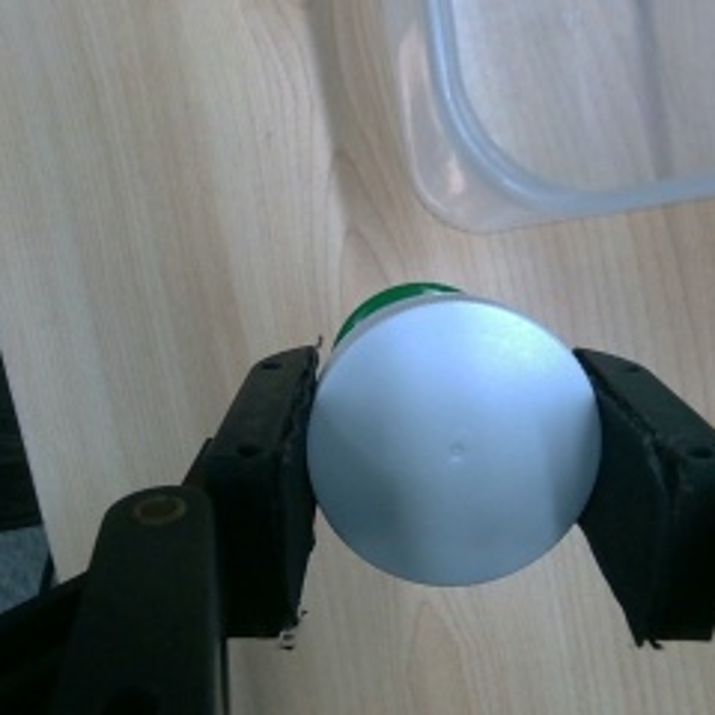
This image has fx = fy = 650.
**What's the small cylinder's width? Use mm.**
39mm

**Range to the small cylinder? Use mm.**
86mm

